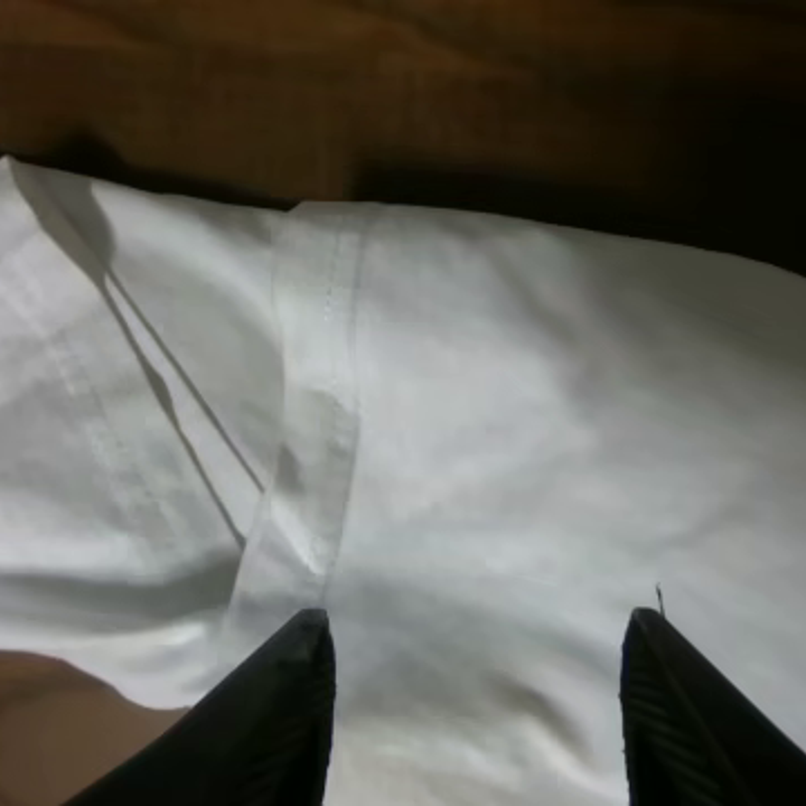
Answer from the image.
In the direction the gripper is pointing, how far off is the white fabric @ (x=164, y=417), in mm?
approximately 97 millimeters

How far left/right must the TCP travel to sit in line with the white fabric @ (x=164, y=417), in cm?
left 8.2 centimeters

